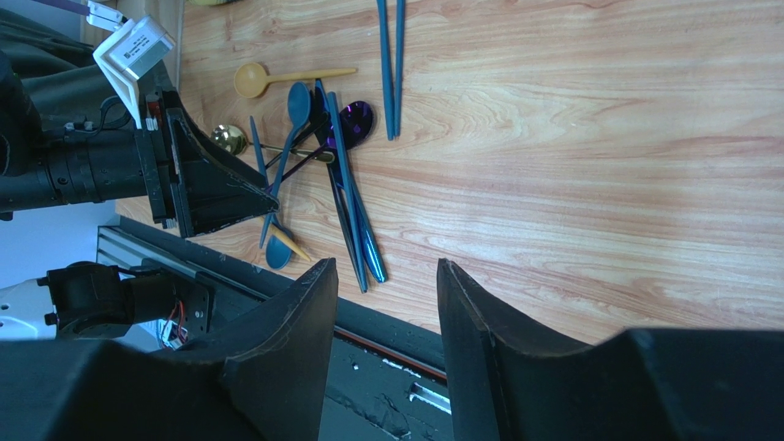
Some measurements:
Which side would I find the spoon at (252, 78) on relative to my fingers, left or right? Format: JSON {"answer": "left"}
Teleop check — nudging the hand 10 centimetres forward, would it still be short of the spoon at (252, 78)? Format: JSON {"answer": true}
